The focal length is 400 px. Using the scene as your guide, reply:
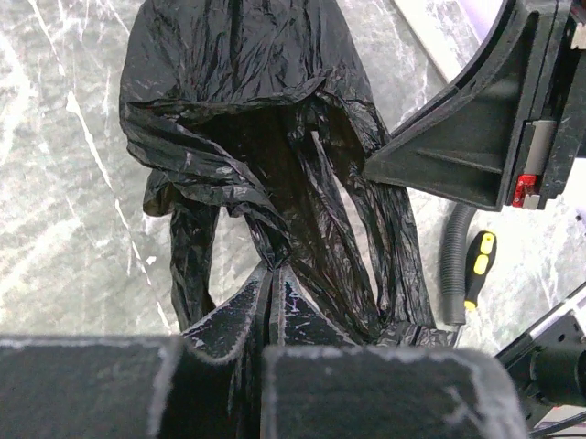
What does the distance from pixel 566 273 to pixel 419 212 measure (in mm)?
257

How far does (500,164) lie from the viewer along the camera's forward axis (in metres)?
0.20

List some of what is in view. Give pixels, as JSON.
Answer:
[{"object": "bag", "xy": [252, 119]}]

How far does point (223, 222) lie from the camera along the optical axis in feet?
1.27

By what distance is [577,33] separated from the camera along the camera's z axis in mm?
148

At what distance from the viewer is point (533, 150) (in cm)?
18.6

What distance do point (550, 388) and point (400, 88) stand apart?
0.41 metres

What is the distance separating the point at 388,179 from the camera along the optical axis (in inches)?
9.04

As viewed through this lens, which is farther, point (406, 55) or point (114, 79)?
point (406, 55)

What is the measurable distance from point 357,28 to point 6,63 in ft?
1.35

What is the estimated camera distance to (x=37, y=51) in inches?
14.46

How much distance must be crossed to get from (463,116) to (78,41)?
0.37 m

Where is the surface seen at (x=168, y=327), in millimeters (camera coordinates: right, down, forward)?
(-108, 94, 341)

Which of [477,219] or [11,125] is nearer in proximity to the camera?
[11,125]

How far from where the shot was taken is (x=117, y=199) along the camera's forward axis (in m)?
0.36

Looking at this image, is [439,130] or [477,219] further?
[477,219]

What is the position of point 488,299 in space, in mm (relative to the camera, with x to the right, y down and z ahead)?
(242, 99, 486)

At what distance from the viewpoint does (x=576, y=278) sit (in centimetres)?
56.0
